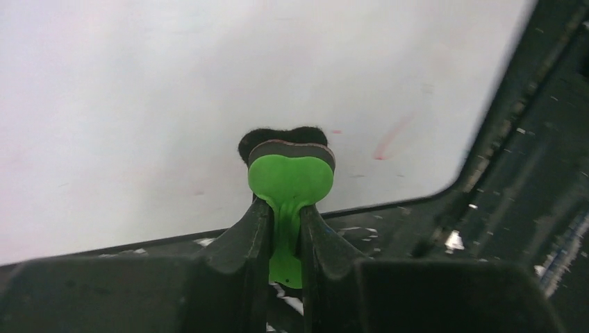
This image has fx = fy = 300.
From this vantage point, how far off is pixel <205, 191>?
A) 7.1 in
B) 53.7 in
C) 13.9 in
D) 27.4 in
A) 7.1 in
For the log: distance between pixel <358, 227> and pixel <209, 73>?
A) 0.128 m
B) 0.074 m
A) 0.128 m
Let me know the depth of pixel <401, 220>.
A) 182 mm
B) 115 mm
A) 182 mm
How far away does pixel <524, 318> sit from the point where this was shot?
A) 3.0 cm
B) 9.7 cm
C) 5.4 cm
A) 3.0 cm
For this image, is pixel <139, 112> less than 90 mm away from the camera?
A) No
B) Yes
A) No
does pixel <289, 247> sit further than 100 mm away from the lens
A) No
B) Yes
B) Yes
